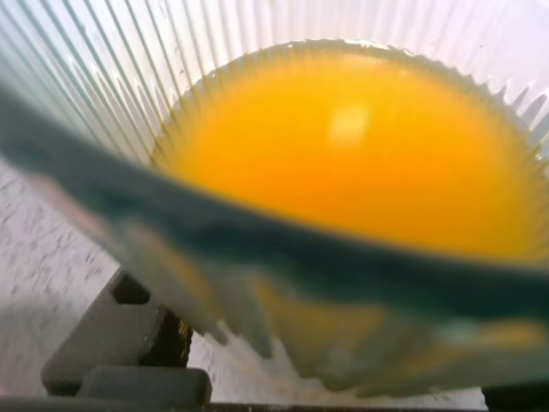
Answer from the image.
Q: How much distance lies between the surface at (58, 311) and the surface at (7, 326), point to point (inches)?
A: 1.0 in.
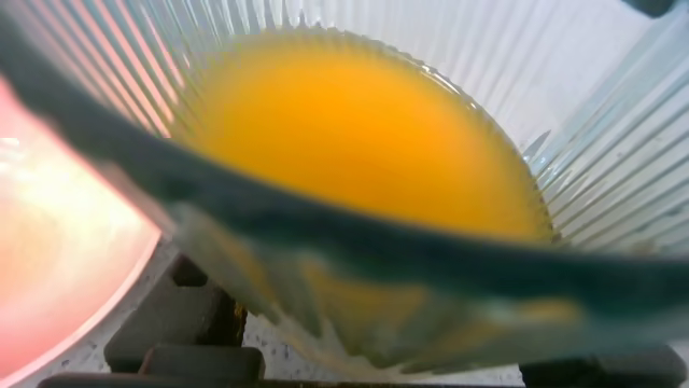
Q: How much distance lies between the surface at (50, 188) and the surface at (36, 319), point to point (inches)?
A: 2.7 in.
